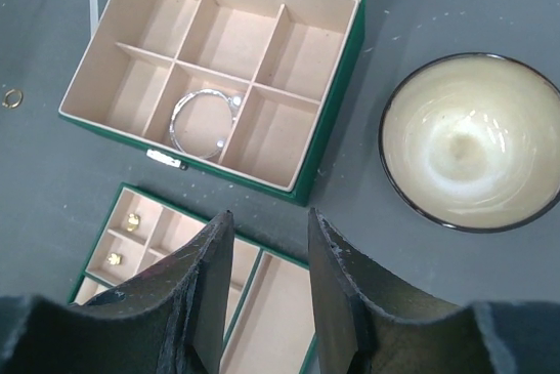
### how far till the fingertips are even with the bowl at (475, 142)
14 cm.

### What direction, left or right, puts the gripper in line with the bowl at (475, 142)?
Should be right.

